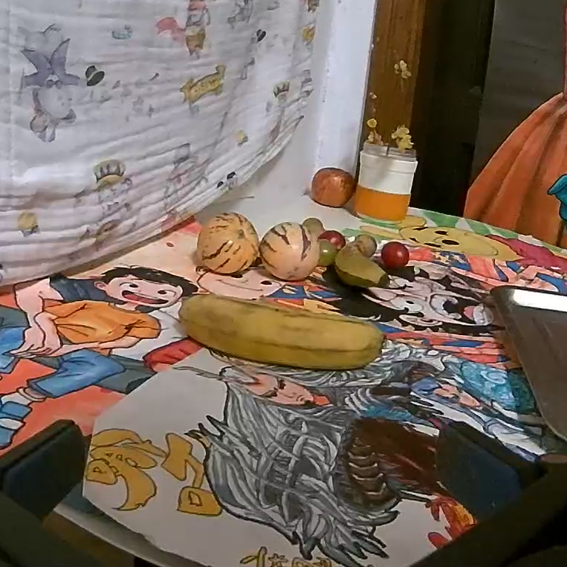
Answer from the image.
[request] For my lab report, what is the width of the banana at <264, 332>? (Unit: mm) Digits only.
[reply] 35
